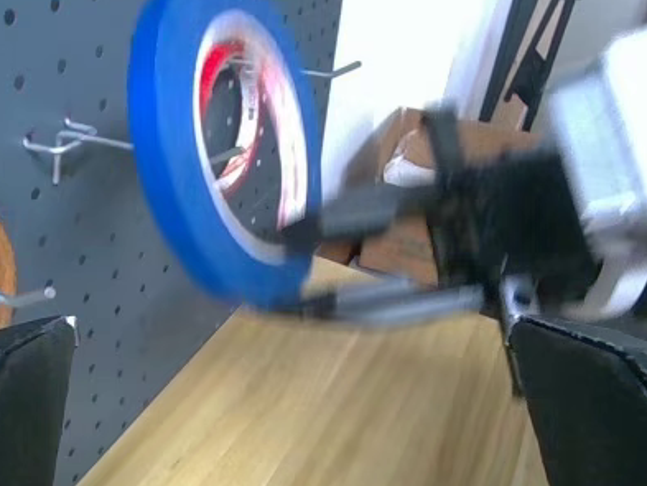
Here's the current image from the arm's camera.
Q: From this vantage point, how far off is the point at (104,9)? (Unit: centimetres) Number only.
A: 27.8
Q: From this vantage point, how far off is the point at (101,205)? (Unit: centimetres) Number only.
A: 31.2
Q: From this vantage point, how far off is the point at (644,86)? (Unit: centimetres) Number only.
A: 15.3
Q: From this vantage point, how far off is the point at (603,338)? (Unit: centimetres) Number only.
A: 9.0
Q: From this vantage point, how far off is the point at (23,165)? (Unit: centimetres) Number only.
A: 25.5
